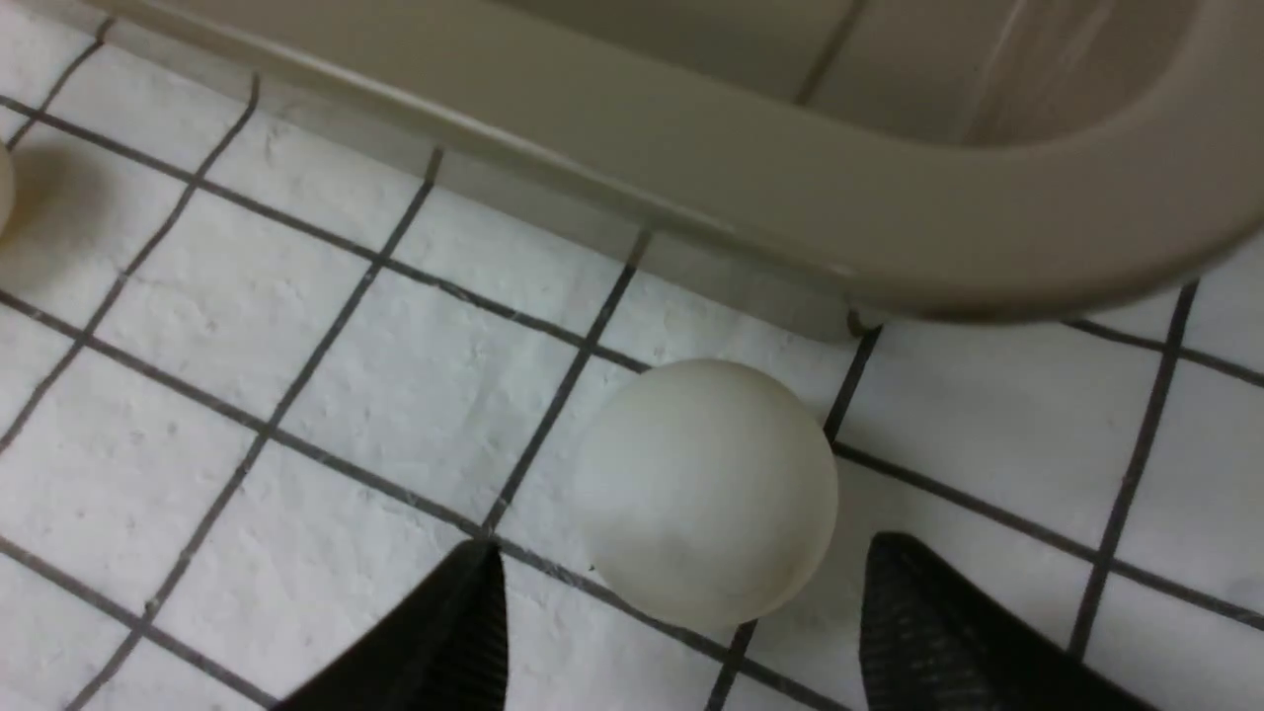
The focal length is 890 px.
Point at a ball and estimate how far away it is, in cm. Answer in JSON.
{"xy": [704, 457], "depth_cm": 12.1}
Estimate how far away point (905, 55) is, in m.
0.182
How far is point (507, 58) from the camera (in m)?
0.082
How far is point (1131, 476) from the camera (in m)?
0.151
